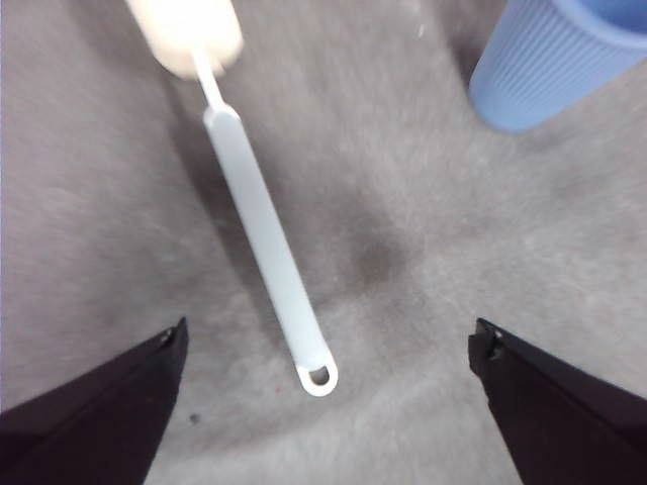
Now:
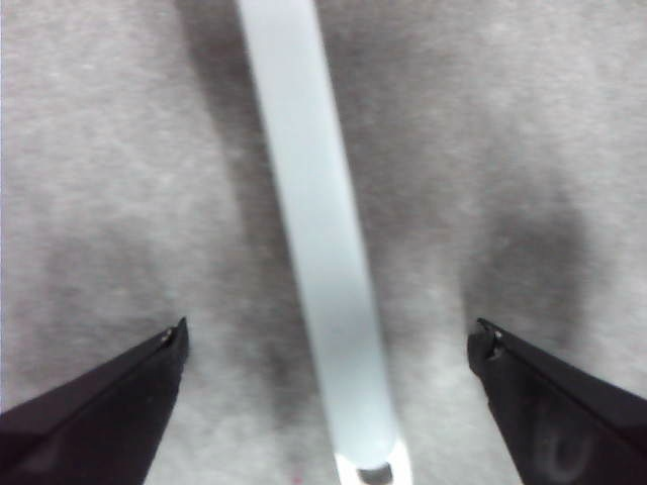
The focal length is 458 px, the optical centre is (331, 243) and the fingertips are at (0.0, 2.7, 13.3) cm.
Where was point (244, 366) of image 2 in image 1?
[240, 331]
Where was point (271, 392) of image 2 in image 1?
[258, 342]
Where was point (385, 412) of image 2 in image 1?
[318, 336]
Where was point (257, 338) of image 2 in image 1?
[244, 315]
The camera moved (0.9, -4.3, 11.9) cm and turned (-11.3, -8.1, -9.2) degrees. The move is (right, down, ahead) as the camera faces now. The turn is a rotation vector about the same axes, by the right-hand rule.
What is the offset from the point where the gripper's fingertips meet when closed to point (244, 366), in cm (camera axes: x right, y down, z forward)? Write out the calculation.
In image 1: (240, 331)
Lens distortion: small
Without the rotation = (240, 331) rotated by (11.3, 8.1, 9.2) degrees = (301, 229)
Shift in y = 229 − 366 = -137 px
Pixels from centre = 229 − 243 = -14 px
Depth = (focal length × move down − pixels from centre × move ahead) / shift = (458 × (-4.3) − (-14) × 11.9) / (-137) = (-1969.4 − (-166.6)) / (-137) = -1802.8 / (-137) = 13.2 cm
Right of the camera = (x − centre x) × depth / focal length = (244 − 331) × 13.2 / 458 = -2.5 cm
Down from the camera = (y − centre y) × depth / focal length = (366 − 243) × 13.2 / 458 = 3.5 cm
From the fingertips = (right, down, depth) − fingertips = (-2.5, 3.5, 13.2) − (0.0, 2.7, 13.3) = (-2.5, 0.8, -0.1) cm
Would closing now pinch that exact spot? maybe
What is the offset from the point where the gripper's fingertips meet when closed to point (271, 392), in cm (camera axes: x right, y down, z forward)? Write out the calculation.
In image 1: (258, 342)
Lens distortion: small
Without the rotation = (258, 342) rotated by (11.3, 8.1, 9.2) degrees = (317, 242)
Shift in y = 242 − 392 = -150 px
Pixels from centre = 242 − 243 = -1 px
Depth = (focal length × move down − pixels from centre × move ahead) / shift = (458 × (-4.3) − (-1) × 11.9) / (-150) = (-1969.4 − (-11.9)) / (-150) = -1957.5 / (-150) = 13.1 cm
Right of the camera = (x − centre x) × depth / focal length = (271 − 331) × 13.1 / 458 = -1.7 cm
Down from the camera = (y − centre y) × depth / focal length = (392 − 243) × 13.1 / 458 = 4.3 cm
From the fingertips = (right, down, depth) − fingertips = (-1.7, 4.3, 13.1) − (0.0, 2.7, 13.3) = (-1.7, 1.6, -0.2) cm
Would closing now pinch that exact spot? maybe
